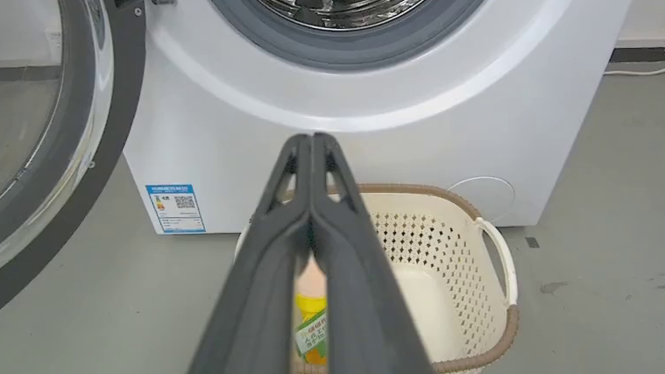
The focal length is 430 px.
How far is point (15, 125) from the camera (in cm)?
34.3
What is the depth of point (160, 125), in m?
0.544
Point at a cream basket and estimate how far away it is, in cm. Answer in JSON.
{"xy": [433, 229], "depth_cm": 60.3}
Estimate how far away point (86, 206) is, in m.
0.416
